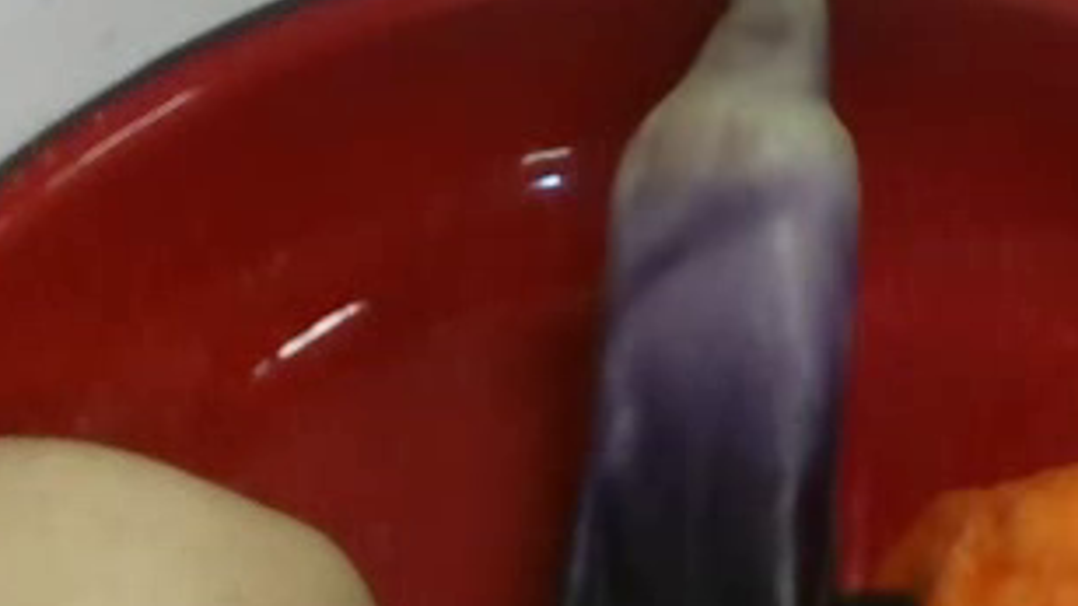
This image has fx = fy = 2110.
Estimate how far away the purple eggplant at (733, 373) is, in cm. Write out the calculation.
True size ≈ 2.7 cm
Edge pixels: (603, 356), (843, 388)
Apparent size = √((843 - 603)² + (388 - 356)²) = 242 px
Depth = focal length · true size / apparent size = 2110 · 2.7 / 242 = 23.5 cm
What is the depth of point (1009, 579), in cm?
17.2
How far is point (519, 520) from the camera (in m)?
0.269
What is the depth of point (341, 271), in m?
0.275
